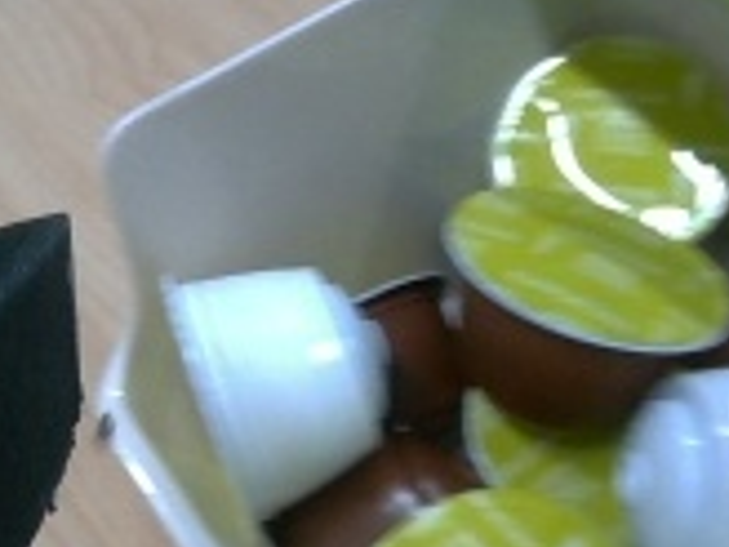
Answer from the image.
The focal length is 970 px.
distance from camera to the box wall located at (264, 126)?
The depth is 19.1 cm.

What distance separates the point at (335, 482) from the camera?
It's 18.8 cm away.

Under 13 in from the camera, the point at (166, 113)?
yes

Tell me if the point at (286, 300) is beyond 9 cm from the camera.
yes

